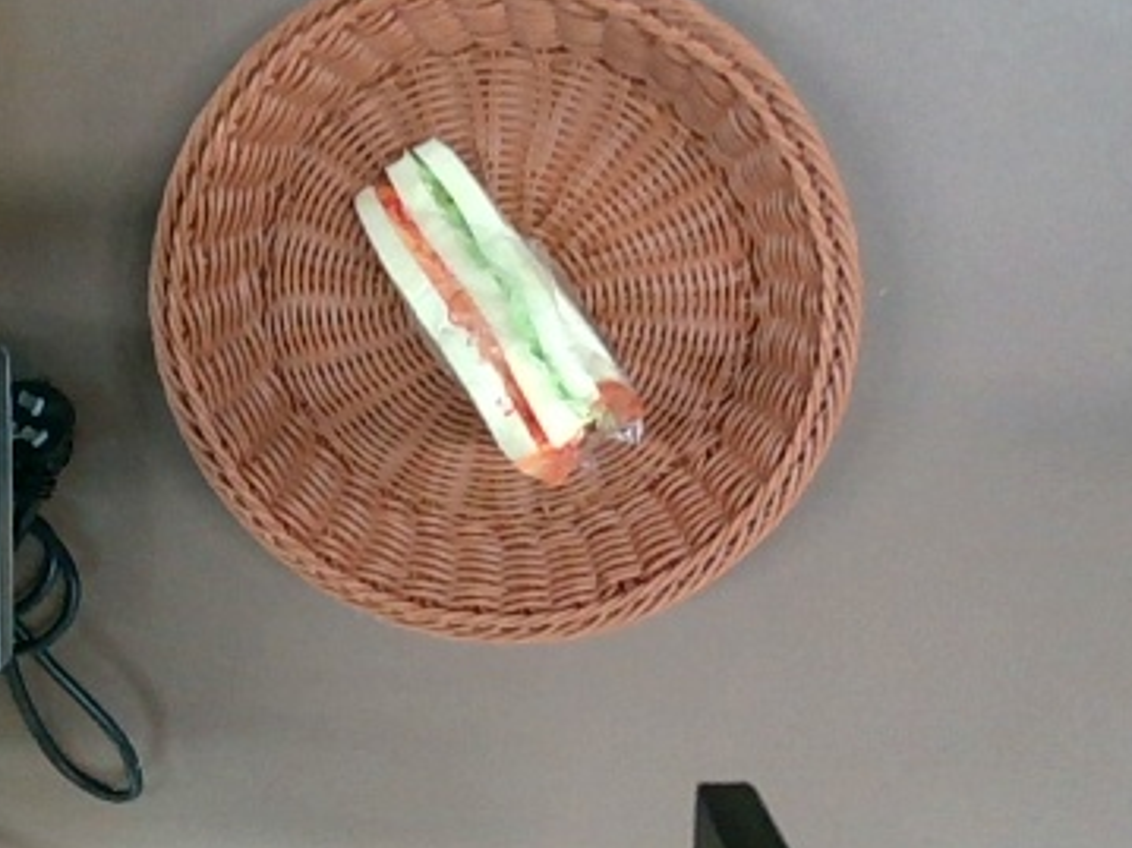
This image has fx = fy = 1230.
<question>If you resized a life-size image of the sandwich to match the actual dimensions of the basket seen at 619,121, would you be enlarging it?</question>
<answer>Yes.</answer>
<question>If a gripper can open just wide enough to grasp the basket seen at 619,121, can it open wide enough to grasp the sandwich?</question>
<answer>Yes.</answer>
